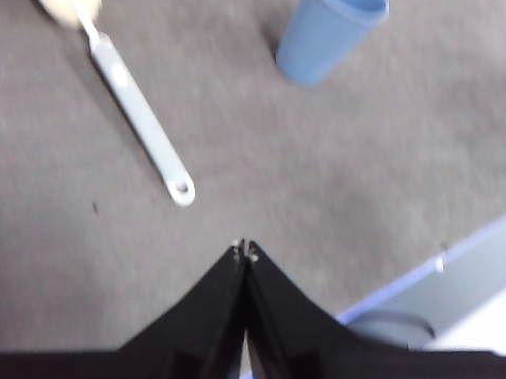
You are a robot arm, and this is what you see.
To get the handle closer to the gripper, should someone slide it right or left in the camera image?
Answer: Right.
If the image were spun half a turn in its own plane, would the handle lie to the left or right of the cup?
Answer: Right.
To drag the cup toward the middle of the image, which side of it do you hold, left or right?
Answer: Left.
